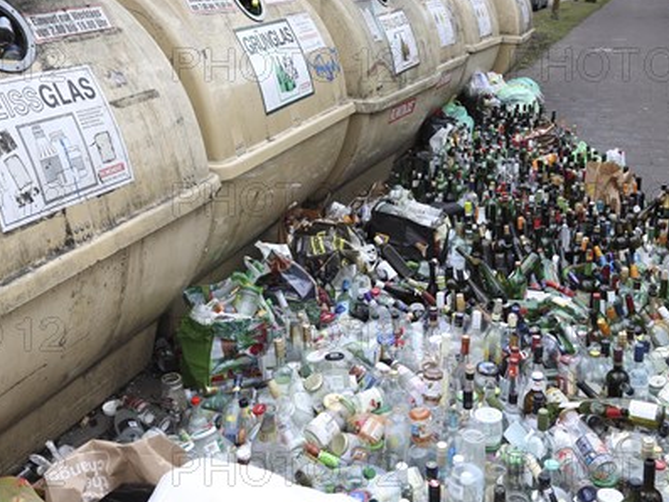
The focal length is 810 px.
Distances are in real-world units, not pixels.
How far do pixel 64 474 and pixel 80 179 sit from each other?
116 cm

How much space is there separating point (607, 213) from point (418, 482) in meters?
3.68

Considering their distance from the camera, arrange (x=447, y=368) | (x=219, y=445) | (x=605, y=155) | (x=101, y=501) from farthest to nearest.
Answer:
1. (x=605, y=155)
2. (x=447, y=368)
3. (x=219, y=445)
4. (x=101, y=501)

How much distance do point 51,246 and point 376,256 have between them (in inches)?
109

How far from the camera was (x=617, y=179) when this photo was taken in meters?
7.11

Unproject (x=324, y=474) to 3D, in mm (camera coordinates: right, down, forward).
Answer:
(-45, 988, 3572)

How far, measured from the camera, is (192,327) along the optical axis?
4216 mm

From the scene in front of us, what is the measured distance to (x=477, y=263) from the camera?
5607mm

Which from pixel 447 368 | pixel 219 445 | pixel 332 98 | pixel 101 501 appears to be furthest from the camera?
pixel 332 98

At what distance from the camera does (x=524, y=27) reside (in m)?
12.1

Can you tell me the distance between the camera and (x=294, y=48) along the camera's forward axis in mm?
5163

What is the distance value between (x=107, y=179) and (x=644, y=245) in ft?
14.0

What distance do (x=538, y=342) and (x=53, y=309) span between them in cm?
253

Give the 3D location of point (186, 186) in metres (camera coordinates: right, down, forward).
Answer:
(-0.70, -0.31, 3.81)

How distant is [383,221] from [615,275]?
1658 mm

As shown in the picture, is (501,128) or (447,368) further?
(501,128)

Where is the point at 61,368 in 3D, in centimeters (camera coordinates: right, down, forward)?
(-116, 50, 342)

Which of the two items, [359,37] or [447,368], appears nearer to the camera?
[447,368]

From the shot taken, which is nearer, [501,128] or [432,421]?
[432,421]

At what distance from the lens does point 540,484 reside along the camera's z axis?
3468 millimetres

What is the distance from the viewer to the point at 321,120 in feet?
17.4

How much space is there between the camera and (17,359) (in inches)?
120

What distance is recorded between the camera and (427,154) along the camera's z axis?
8107 millimetres
